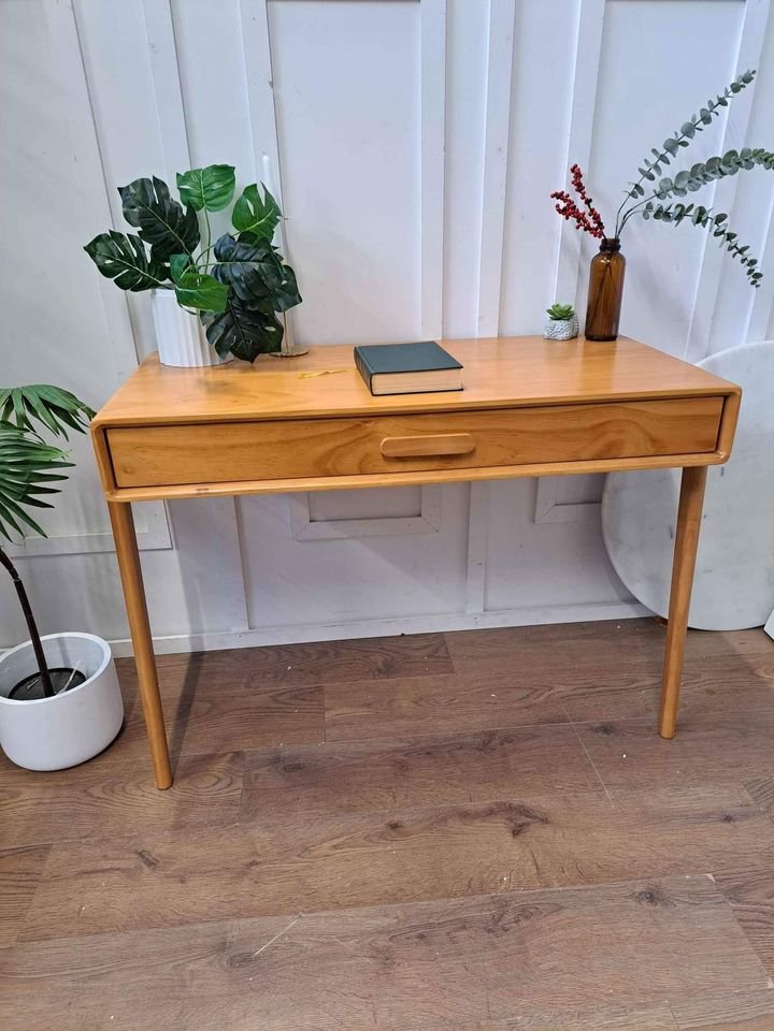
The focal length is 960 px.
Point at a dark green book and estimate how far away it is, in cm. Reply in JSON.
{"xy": [407, 367], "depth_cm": 162.6}
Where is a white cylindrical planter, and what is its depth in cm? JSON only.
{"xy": [180, 333], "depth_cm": 179.3}
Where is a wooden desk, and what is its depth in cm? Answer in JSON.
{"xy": [409, 445], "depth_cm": 161.2}
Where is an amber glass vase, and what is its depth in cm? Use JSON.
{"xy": [605, 291], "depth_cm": 191.1}
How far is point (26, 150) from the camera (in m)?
1.815
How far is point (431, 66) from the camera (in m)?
1.832
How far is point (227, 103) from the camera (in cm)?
182.4
